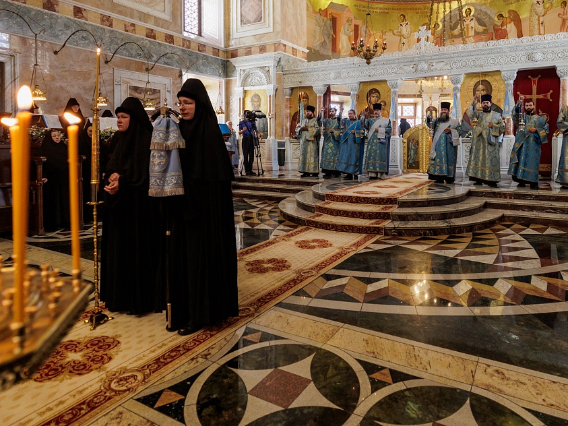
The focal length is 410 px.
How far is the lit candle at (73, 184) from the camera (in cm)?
101.0
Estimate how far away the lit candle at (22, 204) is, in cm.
66.7
